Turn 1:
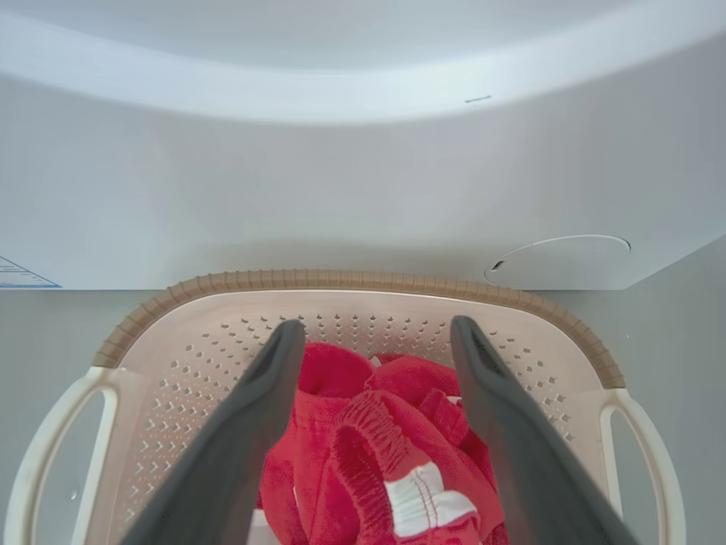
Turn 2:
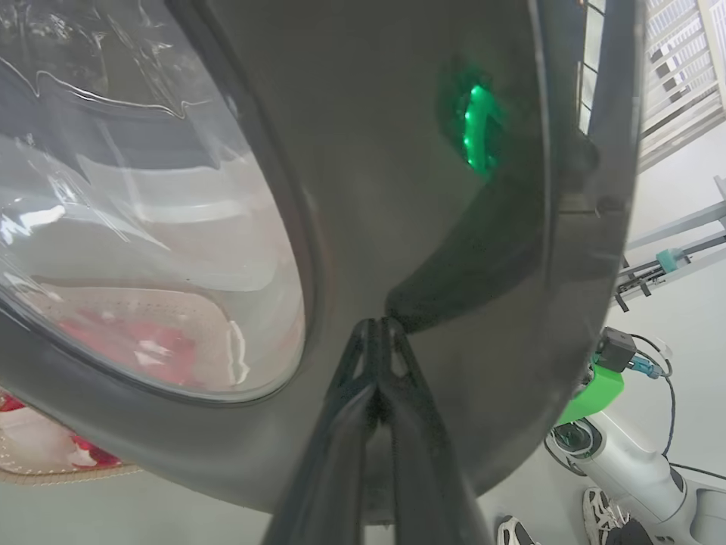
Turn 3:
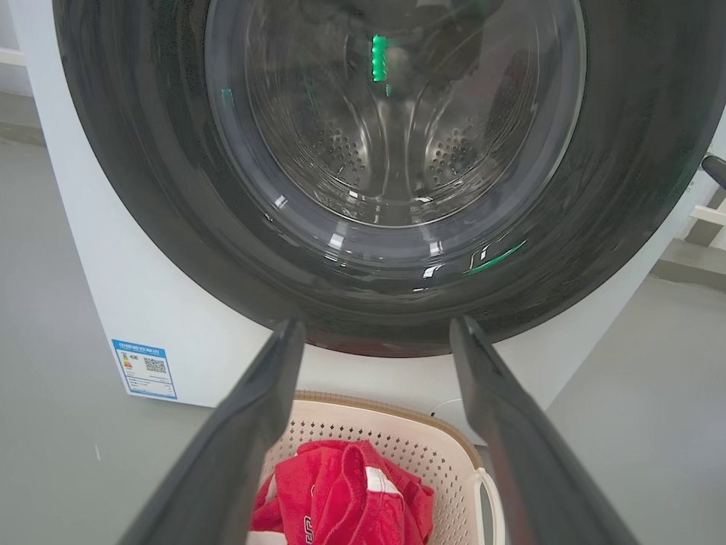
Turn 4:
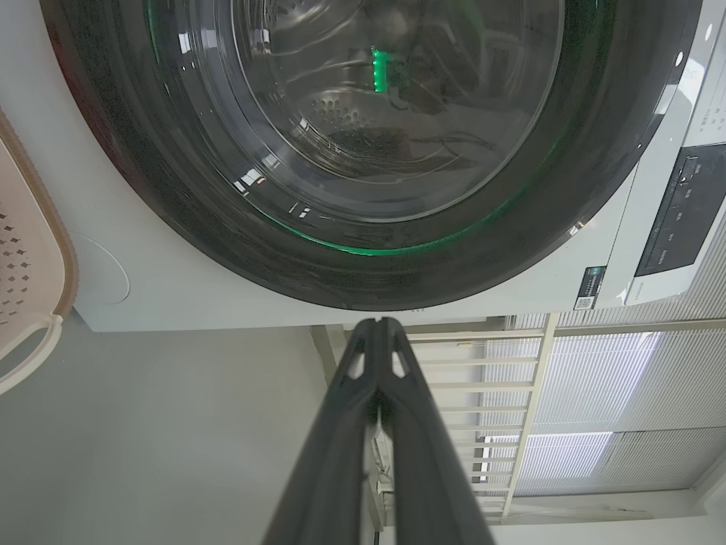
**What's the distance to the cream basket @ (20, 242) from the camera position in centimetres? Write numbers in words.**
Thirty-eight centimetres.

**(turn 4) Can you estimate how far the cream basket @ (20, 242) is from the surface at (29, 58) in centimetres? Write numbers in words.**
Eighteen centimetres.

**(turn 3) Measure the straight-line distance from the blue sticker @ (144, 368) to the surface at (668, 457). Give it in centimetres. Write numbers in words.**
Ninety-four centimetres.

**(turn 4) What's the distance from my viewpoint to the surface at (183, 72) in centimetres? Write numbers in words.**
Thirty-three centimetres.

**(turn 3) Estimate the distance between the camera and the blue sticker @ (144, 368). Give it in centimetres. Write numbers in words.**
Fifty centimetres.

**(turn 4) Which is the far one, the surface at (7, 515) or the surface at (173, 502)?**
The surface at (173, 502).

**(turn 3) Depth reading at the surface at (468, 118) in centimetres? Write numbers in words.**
Thirty-three centimetres.

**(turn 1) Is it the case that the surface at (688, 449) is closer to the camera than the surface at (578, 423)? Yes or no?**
No.

